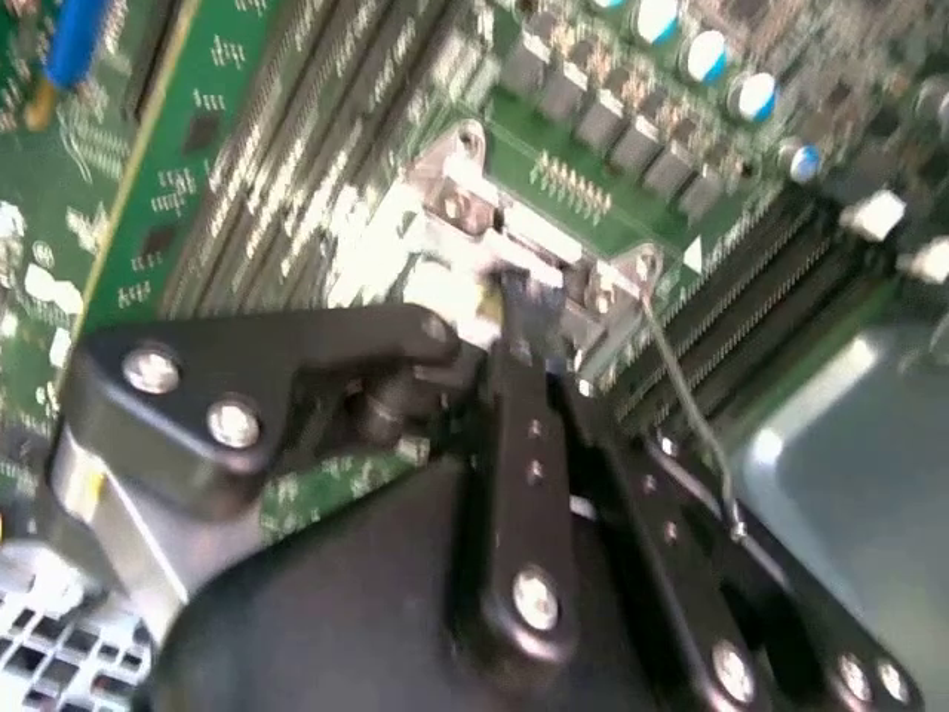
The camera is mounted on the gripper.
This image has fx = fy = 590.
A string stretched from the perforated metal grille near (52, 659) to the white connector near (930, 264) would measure 0.319 metres.
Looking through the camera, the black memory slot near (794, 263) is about 0.152 metres away.
